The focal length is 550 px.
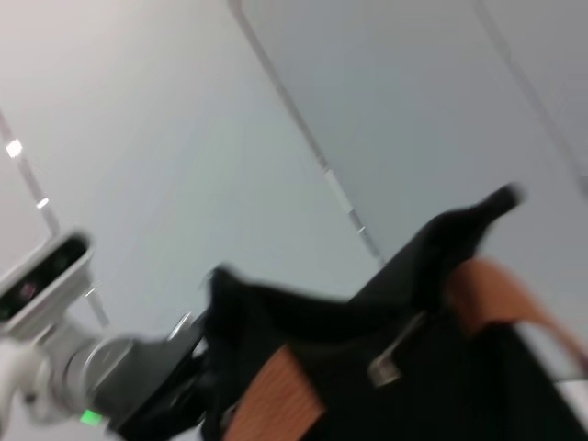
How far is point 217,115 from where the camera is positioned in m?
0.919

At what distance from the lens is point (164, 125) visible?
0.887 m

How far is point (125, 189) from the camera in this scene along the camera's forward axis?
840 millimetres

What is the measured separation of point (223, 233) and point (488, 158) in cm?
41.2

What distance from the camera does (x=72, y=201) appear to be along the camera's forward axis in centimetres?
81.2

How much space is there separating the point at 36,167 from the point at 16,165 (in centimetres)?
2.5

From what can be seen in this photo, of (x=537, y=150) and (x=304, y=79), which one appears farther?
(x=304, y=79)

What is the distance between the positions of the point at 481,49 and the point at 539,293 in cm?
29.7

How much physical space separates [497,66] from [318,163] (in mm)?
406

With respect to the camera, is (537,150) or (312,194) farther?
(312,194)

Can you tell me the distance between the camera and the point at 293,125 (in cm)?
95.7

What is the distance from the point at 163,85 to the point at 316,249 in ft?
1.189

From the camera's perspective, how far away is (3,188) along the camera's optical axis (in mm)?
789

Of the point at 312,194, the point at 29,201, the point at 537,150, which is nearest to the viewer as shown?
the point at 537,150

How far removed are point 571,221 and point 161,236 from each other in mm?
552

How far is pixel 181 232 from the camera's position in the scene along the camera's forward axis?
0.848 m

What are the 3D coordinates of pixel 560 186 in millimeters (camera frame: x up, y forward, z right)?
(36, 588, 273)

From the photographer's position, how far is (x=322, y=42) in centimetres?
81.6

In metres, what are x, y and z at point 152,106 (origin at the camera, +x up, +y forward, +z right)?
(0.184, 0.889, -0.235)

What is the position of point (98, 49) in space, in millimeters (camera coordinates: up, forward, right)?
(273, 888, -318)

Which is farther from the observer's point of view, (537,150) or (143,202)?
(143,202)

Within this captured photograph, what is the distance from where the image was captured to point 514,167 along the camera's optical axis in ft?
2.055

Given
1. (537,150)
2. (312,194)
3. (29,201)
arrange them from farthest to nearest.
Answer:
(312,194) → (29,201) → (537,150)
